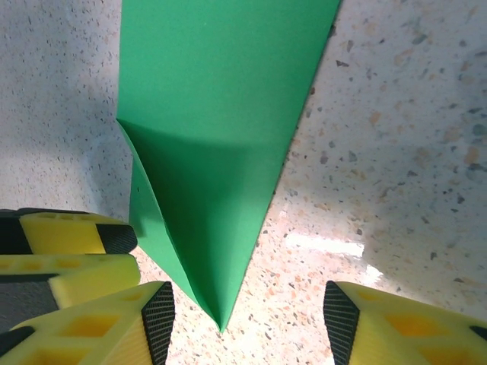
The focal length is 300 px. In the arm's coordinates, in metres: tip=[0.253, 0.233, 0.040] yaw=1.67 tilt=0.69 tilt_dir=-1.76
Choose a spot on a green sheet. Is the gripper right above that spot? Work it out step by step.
Green sheet: pixel (217, 72)
Where the gripper would land: (301, 253)
Offset right in the picture: about -0.039 m
Offset up in the picture: about 0.069 m
Picture right, in the arm's axes = (cos(yaw), sin(yaw)) = (cos(1.67), sin(1.67)) = (-0.099, 0.995)
Picture up, in the arm's axes = (-sin(yaw), cos(yaw)) = (-0.995, -0.099)
Move = offset right * picture right + offset up * picture up = -0.039 * (-0.099, 0.995) + 0.069 * (-0.995, -0.099) = (-0.065, -0.046) m
New position = tip + move = (0.253, 0.233) + (-0.065, -0.046) = (0.188, 0.187) m
Length of the move = sqrt((-0.065)^2 + (-0.046)^2) = 0.080 m
Lined up (within 0.02 m)? 0.080 >= 0.02, so no
